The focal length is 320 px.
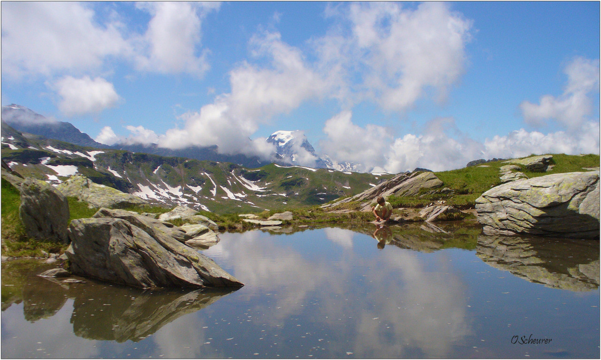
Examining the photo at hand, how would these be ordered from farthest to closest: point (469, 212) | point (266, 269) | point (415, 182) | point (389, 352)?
point (415, 182), point (469, 212), point (266, 269), point (389, 352)

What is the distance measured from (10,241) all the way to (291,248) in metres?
14.1

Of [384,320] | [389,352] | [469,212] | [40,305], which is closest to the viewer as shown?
[389,352]

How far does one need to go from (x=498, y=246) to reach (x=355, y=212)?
1631 cm

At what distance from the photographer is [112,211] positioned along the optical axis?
14.9 metres

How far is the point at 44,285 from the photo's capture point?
1152cm

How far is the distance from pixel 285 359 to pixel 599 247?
17257 millimetres

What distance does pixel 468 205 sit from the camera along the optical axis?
29.9m

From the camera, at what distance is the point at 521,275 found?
11.3 meters

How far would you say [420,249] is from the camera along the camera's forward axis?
52.8 feet

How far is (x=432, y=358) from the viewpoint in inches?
254

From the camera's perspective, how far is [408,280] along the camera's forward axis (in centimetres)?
1105

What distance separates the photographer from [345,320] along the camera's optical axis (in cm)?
816

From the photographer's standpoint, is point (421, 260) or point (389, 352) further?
point (421, 260)

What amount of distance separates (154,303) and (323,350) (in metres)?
5.69

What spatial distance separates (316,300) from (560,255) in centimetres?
1198

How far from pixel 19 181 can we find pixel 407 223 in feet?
95.1

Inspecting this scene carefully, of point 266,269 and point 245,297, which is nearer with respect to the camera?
point 245,297

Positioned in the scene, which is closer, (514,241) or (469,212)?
(514,241)

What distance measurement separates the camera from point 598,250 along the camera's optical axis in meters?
14.8

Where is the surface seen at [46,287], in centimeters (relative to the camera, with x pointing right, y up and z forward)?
(-909, -383, 1127)

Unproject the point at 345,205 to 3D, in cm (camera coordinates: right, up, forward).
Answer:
(572, -327, 3966)

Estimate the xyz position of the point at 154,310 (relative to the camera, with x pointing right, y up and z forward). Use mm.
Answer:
(-4224, -3770, 9117)
